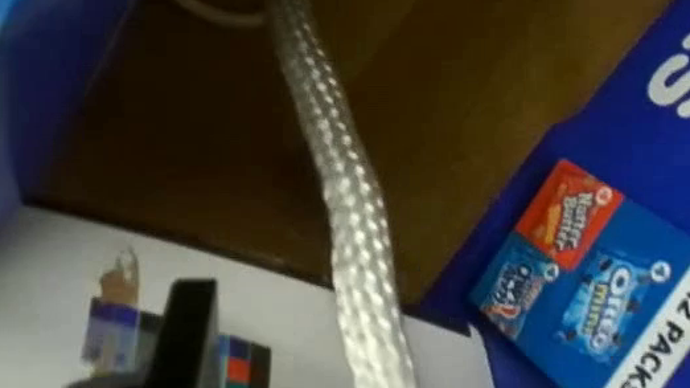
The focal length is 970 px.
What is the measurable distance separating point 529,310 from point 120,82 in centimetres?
20.0

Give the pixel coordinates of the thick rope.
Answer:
(360, 270)

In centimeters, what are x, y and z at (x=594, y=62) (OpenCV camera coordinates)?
(7.2, -3.8, 28.5)

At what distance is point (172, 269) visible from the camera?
0.209 meters

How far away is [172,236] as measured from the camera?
0.215 m

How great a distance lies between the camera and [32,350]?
18.0 centimetres

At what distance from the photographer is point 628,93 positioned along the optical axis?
25.0 cm

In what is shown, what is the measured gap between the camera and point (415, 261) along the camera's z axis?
0.307 meters

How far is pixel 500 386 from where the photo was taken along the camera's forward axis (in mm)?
248

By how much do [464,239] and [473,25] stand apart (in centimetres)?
9.7

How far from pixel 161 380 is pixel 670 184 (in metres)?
0.145

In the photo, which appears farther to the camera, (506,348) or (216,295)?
(506,348)

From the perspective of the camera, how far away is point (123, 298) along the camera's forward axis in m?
0.198

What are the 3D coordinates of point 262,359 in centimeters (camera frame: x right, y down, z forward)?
(-1.8, 3.5, 20.7)

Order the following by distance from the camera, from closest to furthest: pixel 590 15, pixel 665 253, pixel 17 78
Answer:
pixel 17 78, pixel 665 253, pixel 590 15

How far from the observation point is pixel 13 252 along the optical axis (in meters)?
0.189

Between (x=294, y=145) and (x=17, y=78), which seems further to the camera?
(x=294, y=145)

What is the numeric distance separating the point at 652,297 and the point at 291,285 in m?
0.081
